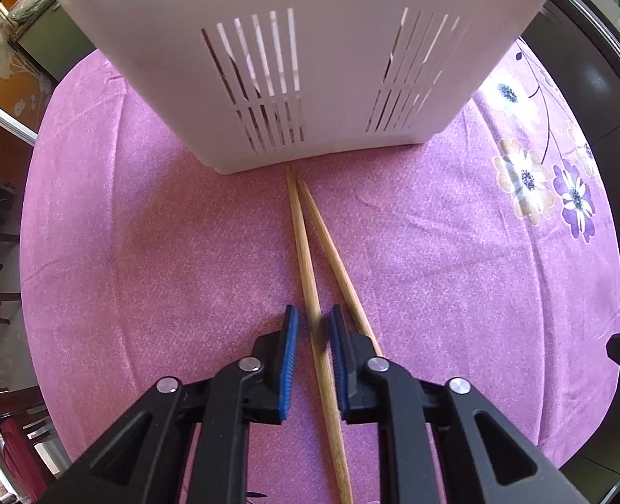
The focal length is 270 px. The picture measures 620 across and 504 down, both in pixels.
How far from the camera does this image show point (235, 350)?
129 mm

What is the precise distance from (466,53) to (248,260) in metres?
0.136

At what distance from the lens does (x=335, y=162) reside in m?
0.141

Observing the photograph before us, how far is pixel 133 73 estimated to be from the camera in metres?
0.050

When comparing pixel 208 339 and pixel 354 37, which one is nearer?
pixel 354 37

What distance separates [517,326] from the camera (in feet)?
0.413

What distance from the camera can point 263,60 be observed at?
2.45 inches

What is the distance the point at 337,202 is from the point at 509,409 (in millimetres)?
181

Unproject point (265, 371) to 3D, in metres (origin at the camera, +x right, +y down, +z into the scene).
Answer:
(-0.015, 0.039, 0.079)

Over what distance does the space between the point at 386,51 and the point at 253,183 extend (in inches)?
3.86

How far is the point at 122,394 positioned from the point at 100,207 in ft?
0.426

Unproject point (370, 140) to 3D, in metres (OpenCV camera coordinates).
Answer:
(0.032, -0.058, 0.128)

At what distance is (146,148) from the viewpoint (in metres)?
0.147

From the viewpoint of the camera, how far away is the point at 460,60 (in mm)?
65

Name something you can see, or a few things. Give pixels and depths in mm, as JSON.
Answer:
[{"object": "white slotted holder", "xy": [315, 74], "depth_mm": 72}]

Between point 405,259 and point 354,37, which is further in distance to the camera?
point 405,259

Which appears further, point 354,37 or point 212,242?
point 212,242

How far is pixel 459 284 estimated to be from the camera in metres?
0.131
